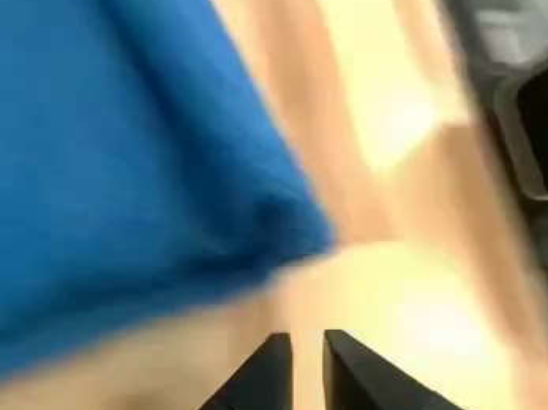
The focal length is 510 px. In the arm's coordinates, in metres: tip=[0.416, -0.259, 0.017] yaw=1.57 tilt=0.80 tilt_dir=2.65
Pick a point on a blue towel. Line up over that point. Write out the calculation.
Blue towel: pixel (26, 183)
Going straight down, the gripper lands at: (258, 369)
Gap right in the image ~ -0.059 m
Gap up in the image ~ 0.037 m
Image right, in the arm's axes = (cos(yaw), sin(yaw)) = (cos(1.57), sin(1.57)) = (0.001, 1.000)
Image up, in the arm's axes = (-sin(yaw), cos(yaw)) = (-1.000, 0.001)
Move = gap right * image right + gap up * image up = -0.059 * (0.001, 1.000) + 0.037 * (-1.000, 0.001) = (-0.037, -0.059) m
Target = tip + move = (0.416, -0.259) + (-0.037, -0.059) = (0.379, -0.318) m
Distance to move = sqrt((-0.037)**2 + (-0.059)**2) = 0.070 m
Lined up before the move (within 0.02 m)? 0.070 >= 0.02, so no
